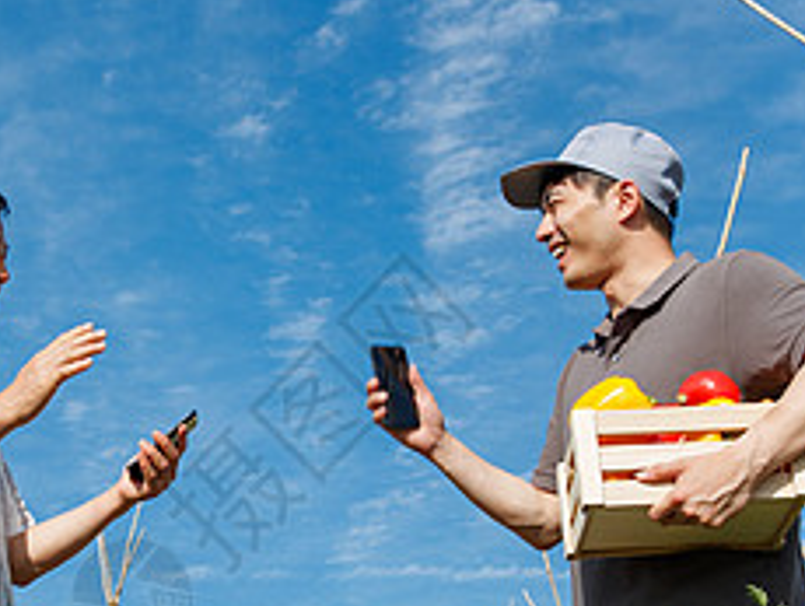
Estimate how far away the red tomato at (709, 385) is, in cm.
174.0
